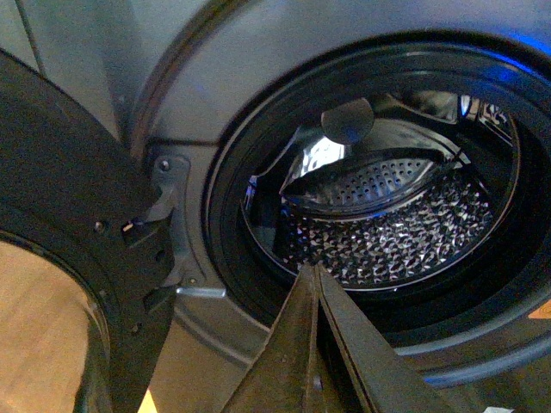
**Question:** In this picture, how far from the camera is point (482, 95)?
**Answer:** Close to 10.1 inches.

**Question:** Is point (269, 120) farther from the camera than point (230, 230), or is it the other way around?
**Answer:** point (230, 230)

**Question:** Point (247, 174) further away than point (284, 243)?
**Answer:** no

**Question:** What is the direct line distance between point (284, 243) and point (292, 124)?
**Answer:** roughly 20.5 inches

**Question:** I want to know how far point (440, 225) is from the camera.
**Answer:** It's 27.3 inches away.

